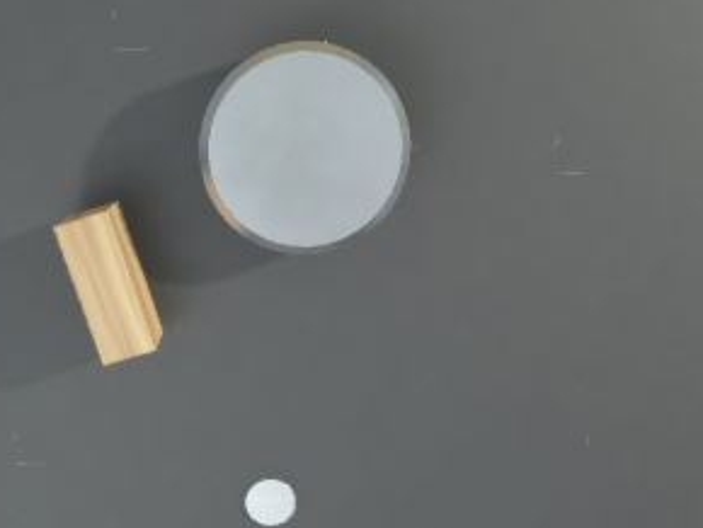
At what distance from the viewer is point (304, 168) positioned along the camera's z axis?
14.02 inches

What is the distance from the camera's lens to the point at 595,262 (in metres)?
0.413

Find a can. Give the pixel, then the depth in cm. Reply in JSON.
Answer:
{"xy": [304, 148], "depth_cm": 35.5}

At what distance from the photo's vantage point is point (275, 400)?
41.0 centimetres

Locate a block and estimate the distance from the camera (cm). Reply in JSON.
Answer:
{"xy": [110, 282], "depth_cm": 35.9}

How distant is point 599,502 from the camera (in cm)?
43.6

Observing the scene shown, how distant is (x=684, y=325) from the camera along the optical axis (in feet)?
1.390

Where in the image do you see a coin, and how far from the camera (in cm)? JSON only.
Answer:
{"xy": [270, 502], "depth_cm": 41.7}
